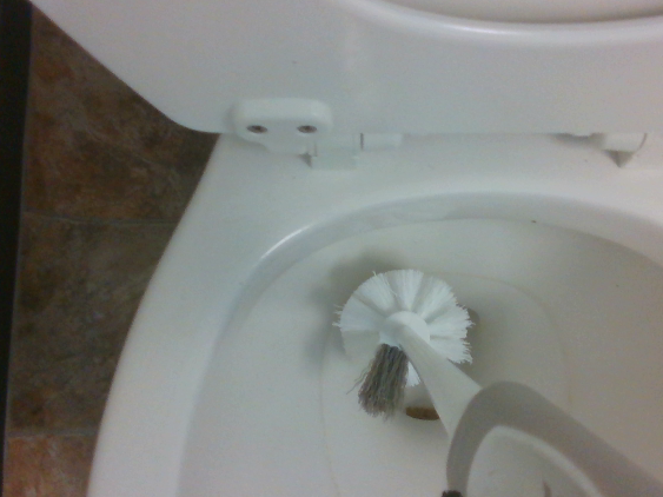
Is pixel <331, 124> nearer the camera than pixel <40, 336>, or is it the reverse?
Answer: pixel <331, 124>
Who's farther from the camera here, pixel <411, 415> or pixel <364, 72>?
Answer: pixel <411, 415>
how far away is pixel <40, 336> from pixel <411, 415>
Answer: 387 mm
What is the true 3D distance from pixel <331, 124> to pixel <469, 311>?
Answer: 307 mm
I wonder if pixel <469, 311> is further away from the camera than pixel <100, 264>.
Answer: no
How far is pixel <443, 217> away from pixel <100, 264>?
Answer: 467 mm
Is pixel <443, 217> nearer than 580 mm to the camera or not?
Answer: yes
